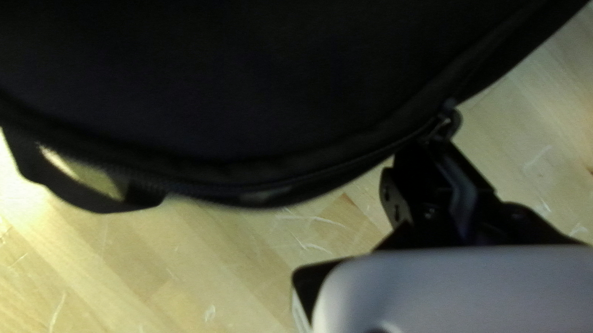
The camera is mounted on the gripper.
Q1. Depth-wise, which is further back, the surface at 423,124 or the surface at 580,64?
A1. surface at 580,64

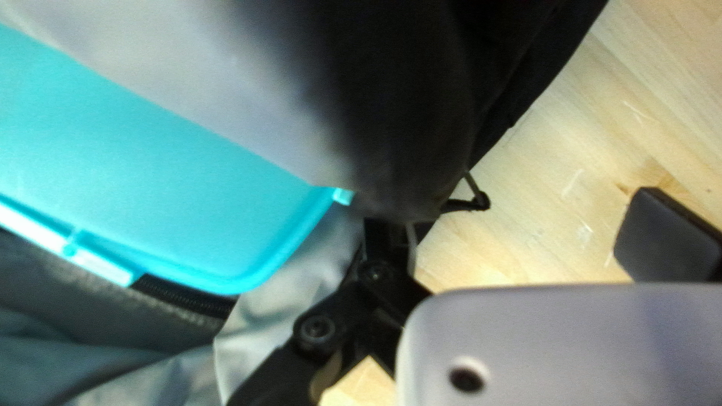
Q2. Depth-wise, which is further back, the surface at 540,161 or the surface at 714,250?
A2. surface at 540,161

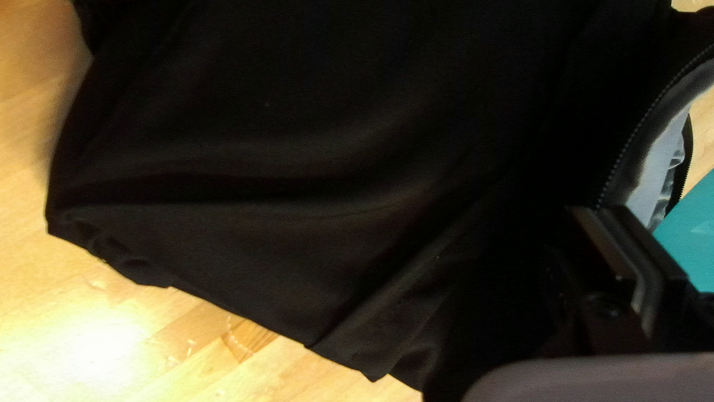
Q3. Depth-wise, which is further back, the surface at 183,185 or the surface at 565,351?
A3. surface at 183,185

